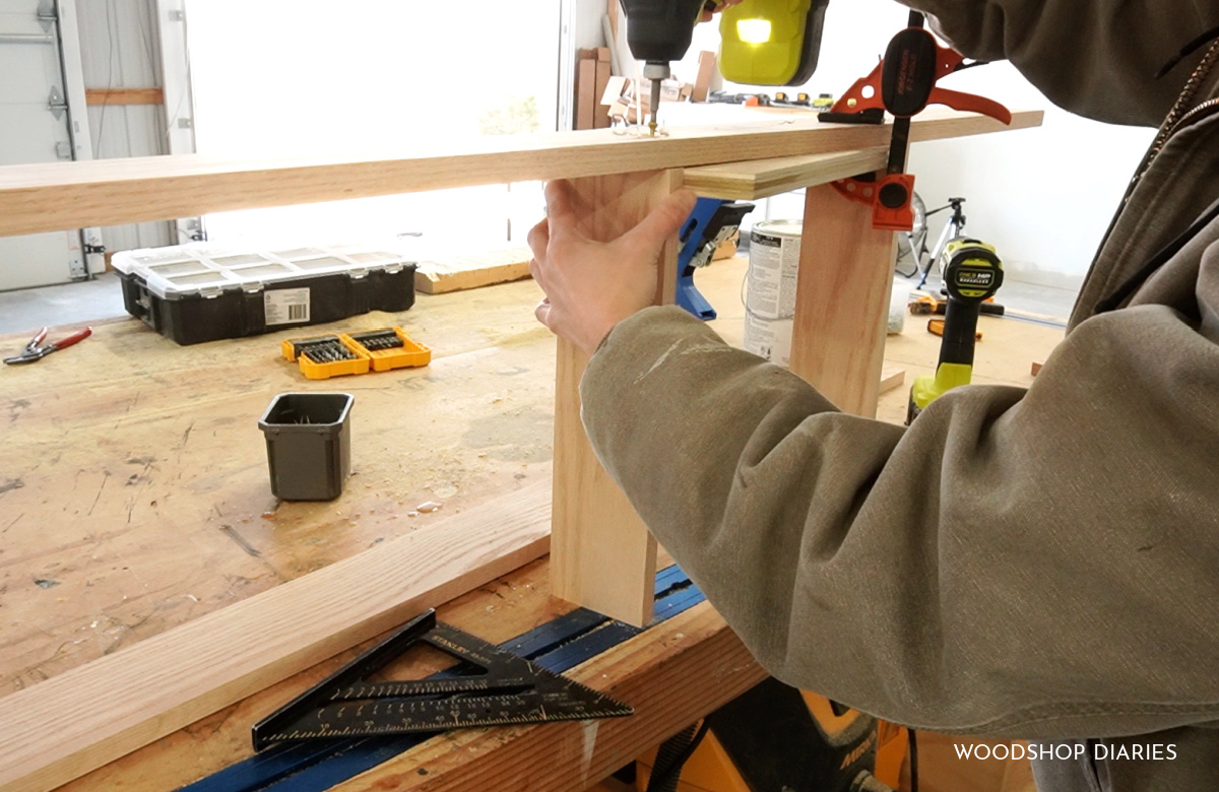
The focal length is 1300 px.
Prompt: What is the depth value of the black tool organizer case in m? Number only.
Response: 1.74

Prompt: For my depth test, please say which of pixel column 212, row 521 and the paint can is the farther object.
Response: paint can

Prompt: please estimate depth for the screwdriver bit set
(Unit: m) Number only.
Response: 1.68

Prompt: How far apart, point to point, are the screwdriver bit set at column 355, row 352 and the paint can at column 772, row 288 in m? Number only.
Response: 0.54

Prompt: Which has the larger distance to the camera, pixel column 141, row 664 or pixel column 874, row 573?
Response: pixel column 141, row 664

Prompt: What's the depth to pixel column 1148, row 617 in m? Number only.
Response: 0.83

